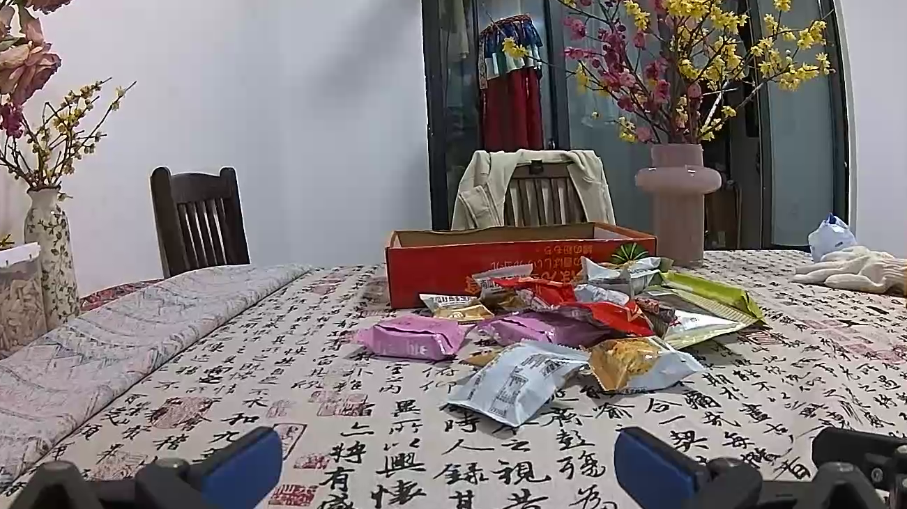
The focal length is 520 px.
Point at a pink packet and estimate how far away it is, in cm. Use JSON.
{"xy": [549, 326], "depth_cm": 42.1}
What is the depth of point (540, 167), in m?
1.58
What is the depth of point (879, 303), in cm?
49.4
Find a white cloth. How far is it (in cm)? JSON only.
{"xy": [855, 267], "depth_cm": 57.3}
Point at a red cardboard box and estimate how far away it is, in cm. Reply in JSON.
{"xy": [424, 260], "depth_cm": 58.0}
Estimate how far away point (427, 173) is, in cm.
213.1
